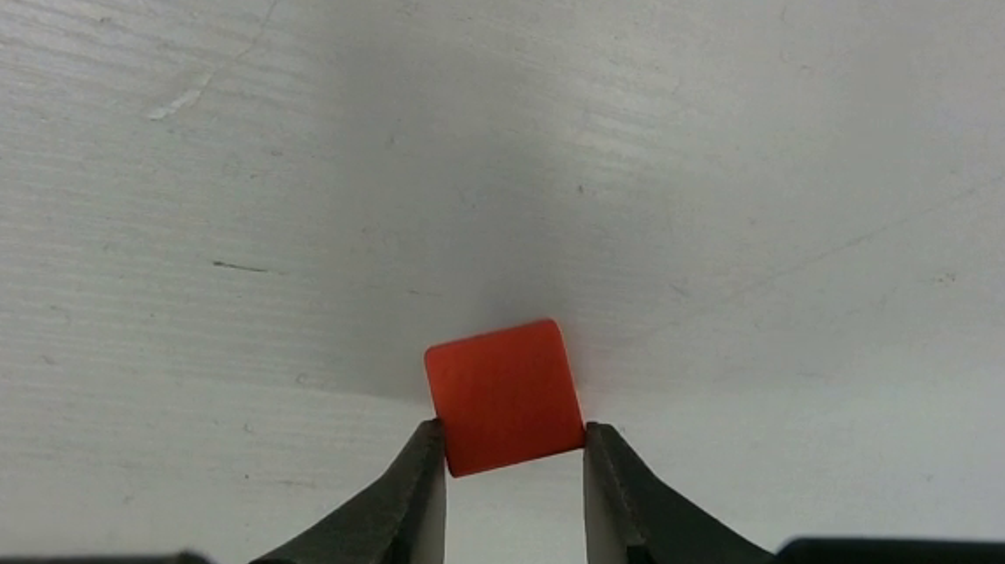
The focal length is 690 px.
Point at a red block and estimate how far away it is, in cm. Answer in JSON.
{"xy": [505, 396], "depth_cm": 14.0}
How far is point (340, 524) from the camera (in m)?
0.089
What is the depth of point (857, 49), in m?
0.109
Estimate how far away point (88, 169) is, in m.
0.109
